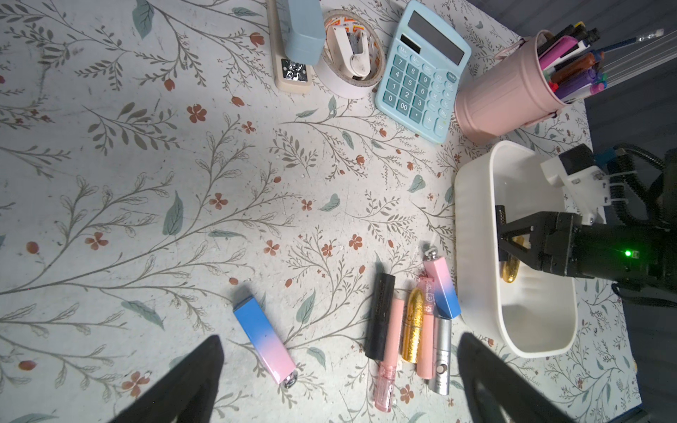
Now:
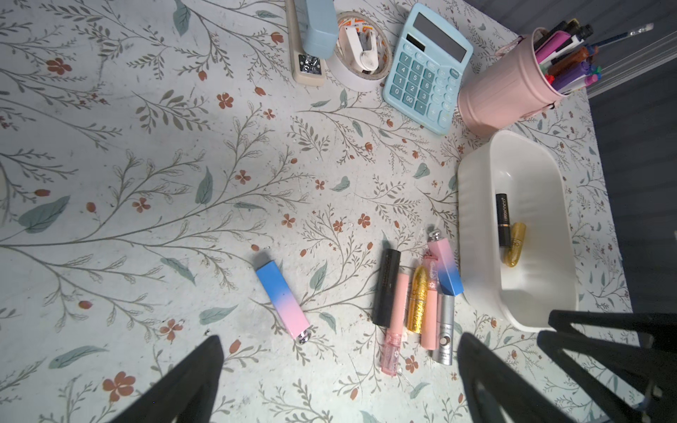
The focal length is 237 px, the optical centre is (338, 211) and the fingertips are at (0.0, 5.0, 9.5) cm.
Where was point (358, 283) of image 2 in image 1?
[349, 311]
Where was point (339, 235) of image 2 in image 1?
[329, 260]
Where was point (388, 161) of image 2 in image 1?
[381, 175]
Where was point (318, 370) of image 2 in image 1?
[306, 412]
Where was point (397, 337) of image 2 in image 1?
[391, 369]
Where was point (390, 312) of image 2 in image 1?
[384, 342]
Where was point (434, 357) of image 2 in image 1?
[430, 386]
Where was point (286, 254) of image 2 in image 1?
[269, 286]
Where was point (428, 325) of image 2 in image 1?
[424, 352]
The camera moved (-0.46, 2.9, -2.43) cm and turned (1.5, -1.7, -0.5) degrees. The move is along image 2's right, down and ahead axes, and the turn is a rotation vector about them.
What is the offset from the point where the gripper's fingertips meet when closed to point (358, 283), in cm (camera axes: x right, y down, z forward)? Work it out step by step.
Match in image 1: (349, 311)
Lens distortion: small
With the camera's turn undone = (349, 311) rotated by (-1.5, 1.7, 0.5) degrees = (355, 319)
Disparity in y = 319 - 283 = 36 px
Pixels from centre = 319 - 211 = 108 px
Depth = (focal length * move down - pixels from centre * move ahead) / disparity = (237 * 2.9 - 108 * (-2.43)) / 36 = (687.3 - (-262.44)) / 36 = 949.74 / 36 = 26.4 cm
Right of the camera: about 2.2 cm
Down from the camera: about 7.5 cm
Offset = (right, down, depth) - fingertips = (2.2, 7.5, 26.4) - (0.0, 5.0, 9.5) = (2.2, 2.5, 16.9) cm
Would the fingertips close on that exact spot? no
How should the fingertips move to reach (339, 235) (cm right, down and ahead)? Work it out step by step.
Match in image 1: (329, 260)
Lens distortion: small
With the camera's turn undone = (329, 260) rotated by (-1.5, 1.7, 0.5) degrees = (336, 266)
Disparity in y = 266 - 235 = 31 px
Pixels from centre = 266 - 211 = 55 px
Depth = (focal length * move down - pixels from centre * move ahead) / disparity = (237 * 2.9 - 55 * (-2.43)) / 31 = (687.3 - (-133.65)) / 31 = 820.95 / 31 = 26.5 cm
Right of the camera: about 0.2 cm
Down from the camera: about 2.5 cm
Offset = (right, down, depth) - fingertips = (0.2, 2.5, 26.5) - (0.0, 5.0, 9.5) = (0.2, -2.5, 17.0) cm
Would the fingertips close on that exact spot? no
